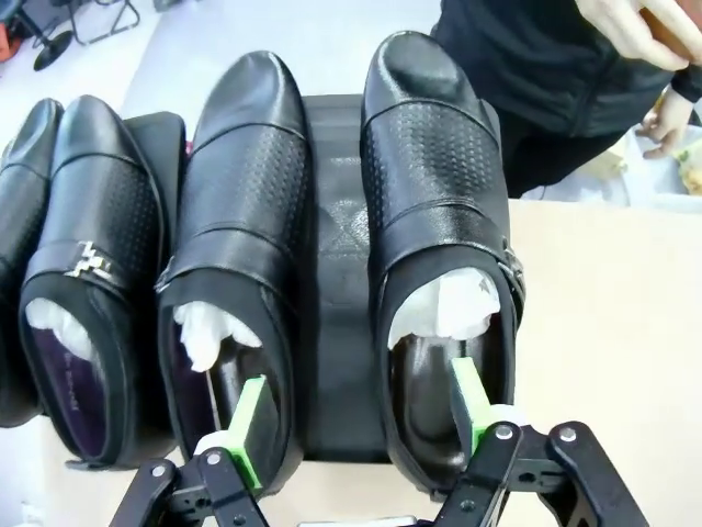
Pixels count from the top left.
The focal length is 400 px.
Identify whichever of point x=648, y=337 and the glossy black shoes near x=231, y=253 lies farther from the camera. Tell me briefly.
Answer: Of the two, point x=648, y=337 and the glossy black shoes near x=231, y=253, the farther is point x=648, y=337.
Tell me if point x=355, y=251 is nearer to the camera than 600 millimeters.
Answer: Yes
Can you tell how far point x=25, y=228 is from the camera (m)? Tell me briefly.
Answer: Point x=25, y=228 lies at roughly 0.221 meters from the camera.
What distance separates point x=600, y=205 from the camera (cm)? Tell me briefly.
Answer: Measured from the camera, point x=600, y=205 is 34.9 centimeters away.
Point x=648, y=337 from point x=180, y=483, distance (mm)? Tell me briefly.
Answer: The actual distance between point x=648, y=337 and point x=180, y=483 is close to 404 millimeters.
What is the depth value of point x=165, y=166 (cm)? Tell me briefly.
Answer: Point x=165, y=166 is at a depth of 26.1 centimeters.
